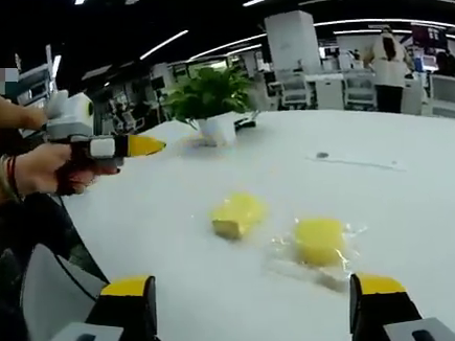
<question>Where is the bagged yellow block @ (241, 211) vertically in the frame compared to the potted plant, up or down?</question>
<answer>down</answer>
<question>Does the bagged yellow block @ (241, 211) come in wider than 5 cm?</question>
<answer>yes</answer>
<question>depth check: moving the bagged yellow block @ (241, 211) to the potted plant, does it go closer to the camera or farther from it?</question>
<answer>farther</answer>
